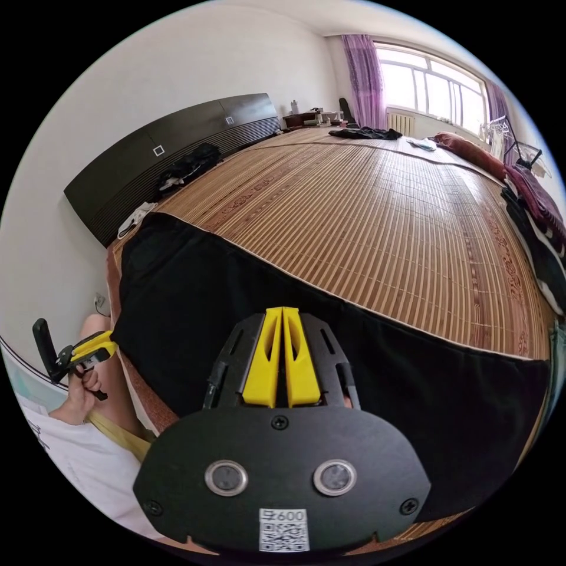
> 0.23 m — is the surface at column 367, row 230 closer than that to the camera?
No.
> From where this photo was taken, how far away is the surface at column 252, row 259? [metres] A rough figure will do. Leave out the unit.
0.34
